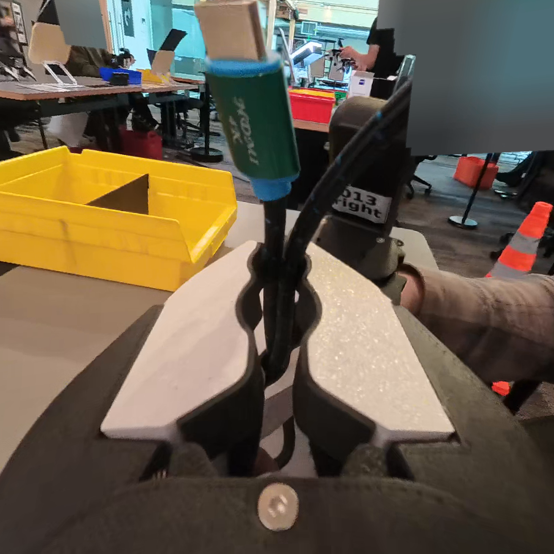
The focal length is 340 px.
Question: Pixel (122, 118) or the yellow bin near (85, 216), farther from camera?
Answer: Pixel (122, 118)

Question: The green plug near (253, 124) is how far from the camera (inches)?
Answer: Roughly 3.1 inches

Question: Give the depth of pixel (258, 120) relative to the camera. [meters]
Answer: Roughly 0.077 meters

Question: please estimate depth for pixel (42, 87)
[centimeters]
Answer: Roughly 202.7 centimeters

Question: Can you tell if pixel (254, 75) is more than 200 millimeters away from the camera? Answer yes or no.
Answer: No

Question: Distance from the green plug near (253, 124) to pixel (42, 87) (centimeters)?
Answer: Roughly 263.4 centimeters

